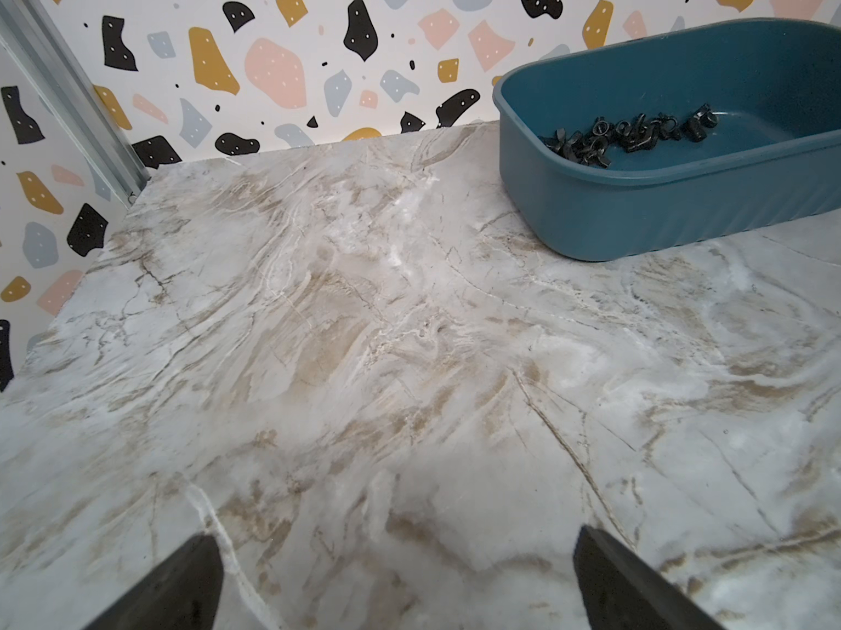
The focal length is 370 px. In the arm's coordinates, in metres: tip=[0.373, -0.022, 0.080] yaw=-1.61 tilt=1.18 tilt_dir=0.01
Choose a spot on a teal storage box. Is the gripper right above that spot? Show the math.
Teal storage box: pixel (819, 97)
Going straight down, the gripper lands at: (417, 597)
Gap right in the picture ≈ 0.305 m
Gap up in the picture ≈ 0.280 m
Picture right, in the arm's axes = (cos(yaw), sin(yaw)) = (cos(-1.61), sin(-1.61)) = (-0.039, -0.999)
Picture up, in the arm's axes = (-sin(yaw), cos(yaw)) = (0.999, -0.039)
Move = gap right × picture right + gap up × picture up = 0.305 × (-0.039, -0.999) + 0.280 × (0.999, -0.039) = (0.268, -0.316) m
New position = tip + move = (0.373, -0.022) + (0.268, -0.316) = (0.641, -0.338) m
Length of the move = √(0.268² + (-0.316)²) = 0.414 m
Lined up (within 0.02 m)? 0.414 ≥ 0.02, so no
